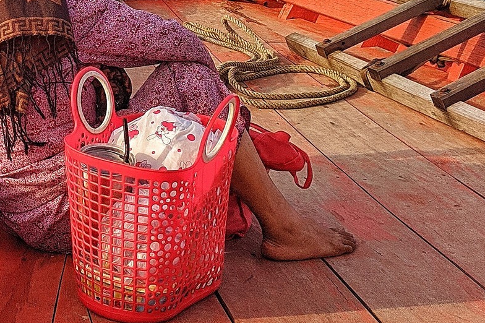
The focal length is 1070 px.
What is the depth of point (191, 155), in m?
1.991
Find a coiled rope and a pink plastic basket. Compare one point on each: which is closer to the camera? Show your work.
Coiled rope: at (267, 68), depth: about 391.3 cm
Pink plastic basket: at (147, 216), depth: about 194.3 cm
Compare the depths: 194.3 < 391.3
Answer: pink plastic basket
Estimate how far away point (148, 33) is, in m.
2.193
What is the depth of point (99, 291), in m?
2.057
